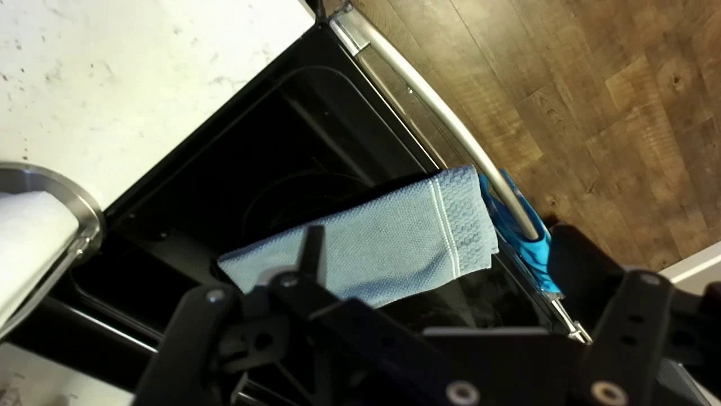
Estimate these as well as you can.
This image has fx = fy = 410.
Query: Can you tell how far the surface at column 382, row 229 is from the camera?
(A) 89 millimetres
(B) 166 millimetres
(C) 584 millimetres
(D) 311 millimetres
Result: C
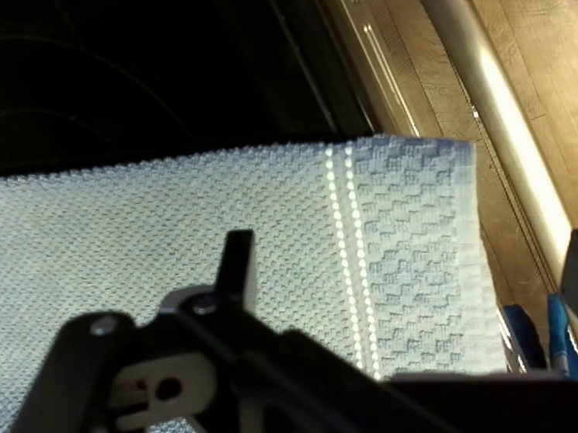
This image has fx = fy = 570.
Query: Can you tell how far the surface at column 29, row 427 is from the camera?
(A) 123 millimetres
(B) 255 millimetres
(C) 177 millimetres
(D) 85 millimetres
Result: D
